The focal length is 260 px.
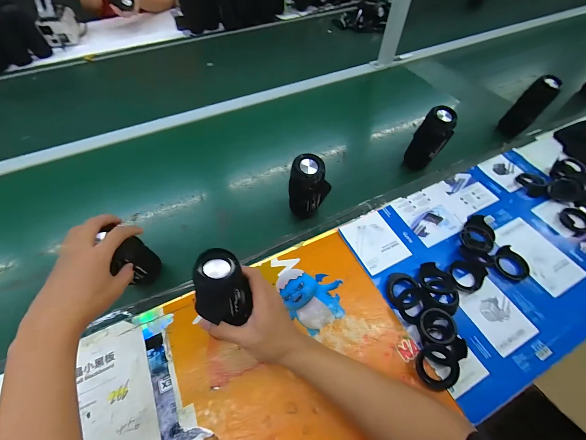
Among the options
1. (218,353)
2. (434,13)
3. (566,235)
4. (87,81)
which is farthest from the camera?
(434,13)

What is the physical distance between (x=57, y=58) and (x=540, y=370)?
1.69m

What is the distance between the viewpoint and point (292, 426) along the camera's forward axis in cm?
37.6

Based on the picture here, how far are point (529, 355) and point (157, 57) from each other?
1526 mm

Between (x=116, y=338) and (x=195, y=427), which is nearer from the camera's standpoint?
(x=195, y=427)

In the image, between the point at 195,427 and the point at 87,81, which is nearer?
the point at 195,427

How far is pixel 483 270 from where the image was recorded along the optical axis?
491 millimetres

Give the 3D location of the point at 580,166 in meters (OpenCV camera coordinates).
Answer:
(0.719, -0.134, 0.652)

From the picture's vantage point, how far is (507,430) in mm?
529

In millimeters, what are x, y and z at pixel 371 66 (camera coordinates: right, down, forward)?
(298, -578, 985)

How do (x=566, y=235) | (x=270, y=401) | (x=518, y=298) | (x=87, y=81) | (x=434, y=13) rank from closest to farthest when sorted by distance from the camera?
(x=270, y=401)
(x=518, y=298)
(x=566, y=235)
(x=87, y=81)
(x=434, y=13)

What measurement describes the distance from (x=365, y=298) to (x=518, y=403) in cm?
37.1

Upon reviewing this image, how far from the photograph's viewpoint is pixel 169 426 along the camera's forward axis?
1.237 ft

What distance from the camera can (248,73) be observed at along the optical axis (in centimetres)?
137.5

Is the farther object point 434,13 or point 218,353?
point 434,13

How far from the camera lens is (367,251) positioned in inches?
20.93

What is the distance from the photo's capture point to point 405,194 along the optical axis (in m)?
0.61

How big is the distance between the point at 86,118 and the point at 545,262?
1.60 metres

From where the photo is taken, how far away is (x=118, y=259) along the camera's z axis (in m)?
0.40

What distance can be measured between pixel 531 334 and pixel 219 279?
20.44 inches

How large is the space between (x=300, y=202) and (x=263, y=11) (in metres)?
1.15

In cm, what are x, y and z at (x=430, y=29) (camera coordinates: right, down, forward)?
(83.9, -115.6, 158.7)

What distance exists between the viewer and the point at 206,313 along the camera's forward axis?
0.36 metres
